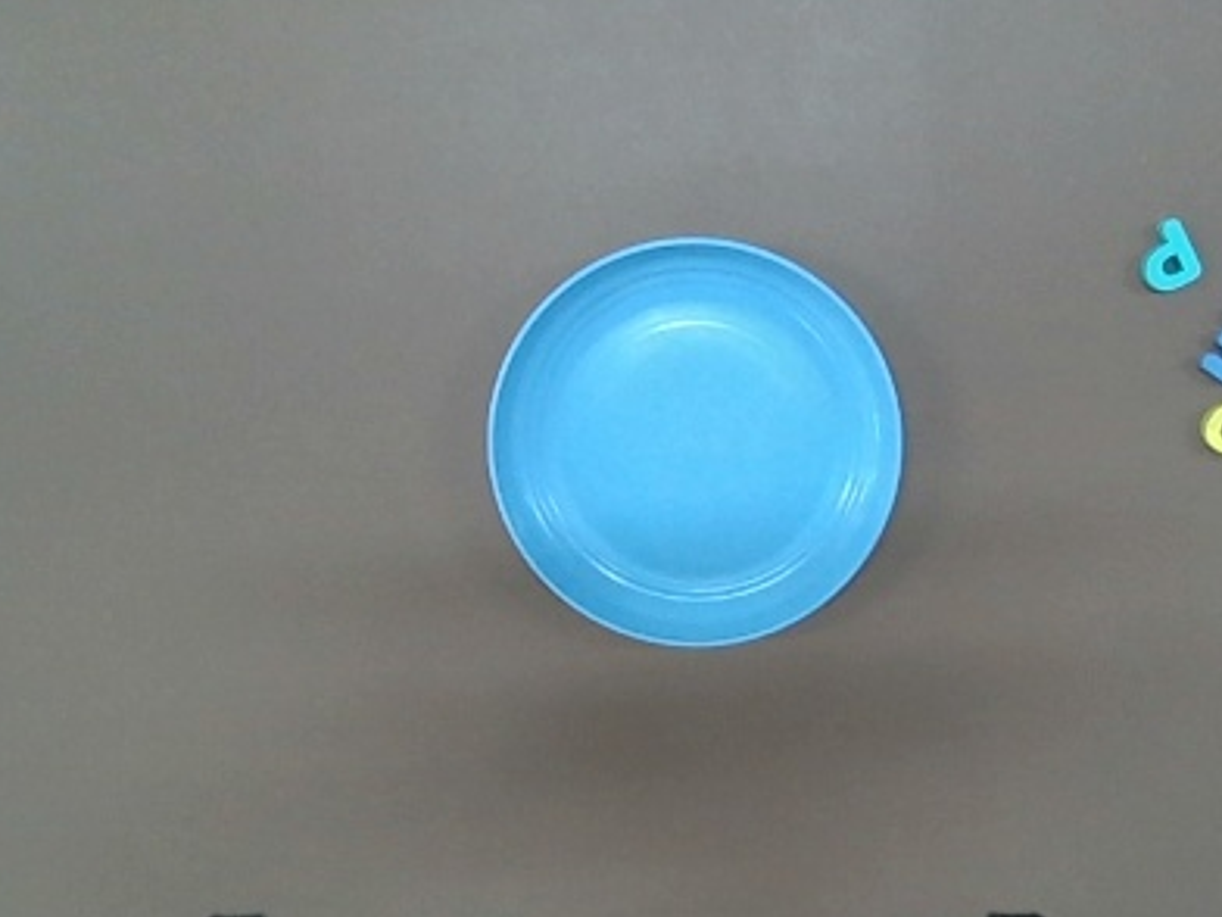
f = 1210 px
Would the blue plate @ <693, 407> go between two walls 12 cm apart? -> nope
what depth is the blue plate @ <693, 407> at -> about 59.5 cm
